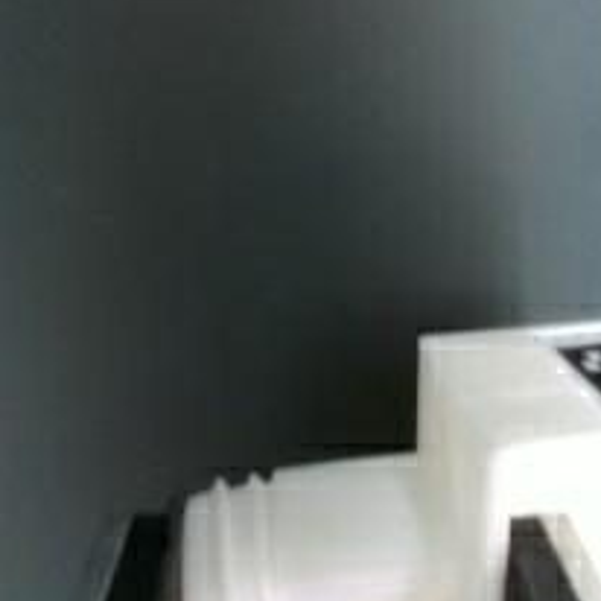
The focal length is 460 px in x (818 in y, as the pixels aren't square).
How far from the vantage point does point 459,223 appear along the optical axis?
0.129 m

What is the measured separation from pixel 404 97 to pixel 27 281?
10.4 cm

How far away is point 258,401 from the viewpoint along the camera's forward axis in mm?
131

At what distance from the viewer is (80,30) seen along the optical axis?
11.7 centimetres

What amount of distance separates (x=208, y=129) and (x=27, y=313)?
0.181 ft

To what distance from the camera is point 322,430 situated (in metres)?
0.133

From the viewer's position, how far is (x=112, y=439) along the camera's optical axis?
0.129 meters

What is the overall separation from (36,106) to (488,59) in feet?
0.390

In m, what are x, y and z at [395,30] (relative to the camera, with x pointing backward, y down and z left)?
(-0.123, -0.040, -0.025)

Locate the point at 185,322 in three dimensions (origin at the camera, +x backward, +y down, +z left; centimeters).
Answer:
(-12.7, 0.3, 3.2)

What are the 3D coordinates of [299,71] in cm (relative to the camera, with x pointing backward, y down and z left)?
(-12.2, -3.4, 0.0)

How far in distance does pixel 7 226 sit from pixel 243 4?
0.069m

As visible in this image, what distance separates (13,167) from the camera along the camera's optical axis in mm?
119

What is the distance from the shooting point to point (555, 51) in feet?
0.415

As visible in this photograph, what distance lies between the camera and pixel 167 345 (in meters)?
0.127

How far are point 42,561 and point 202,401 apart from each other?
52mm

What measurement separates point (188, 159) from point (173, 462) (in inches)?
1.89

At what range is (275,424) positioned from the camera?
0.132 m
